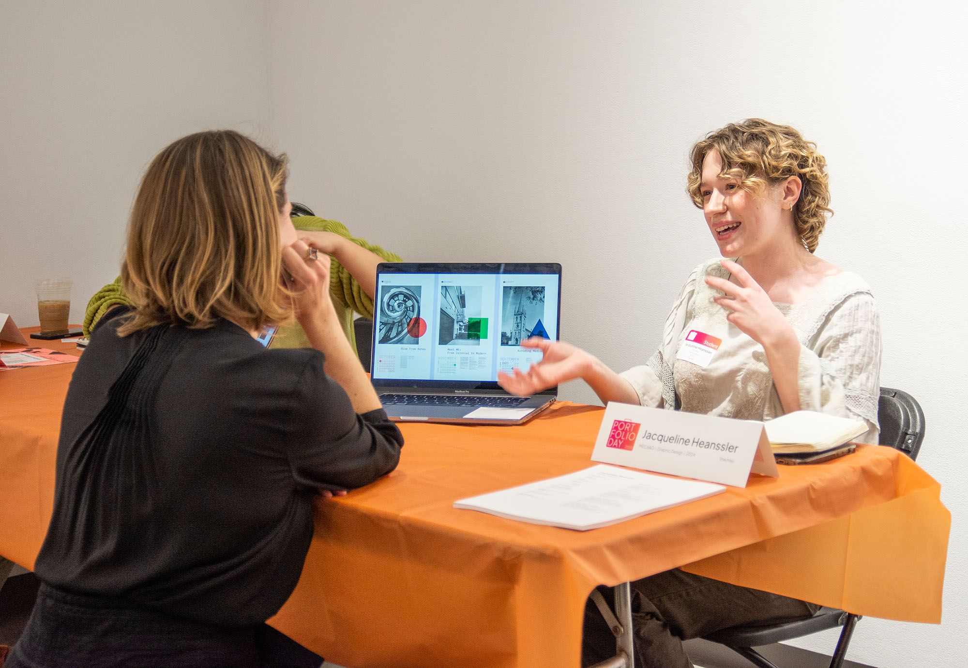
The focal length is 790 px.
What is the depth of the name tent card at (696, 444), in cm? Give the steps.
Opposite edges: (597, 437), (775, 461)
Actual size: about 25.7 cm
Apparent size = sqrt((775 - 597)^2 + (461 - 437)^2) = 180 px
Distance from the camera = focal length * actual size / apparent size = 790 * 25.7 / 180 = 112.8 cm
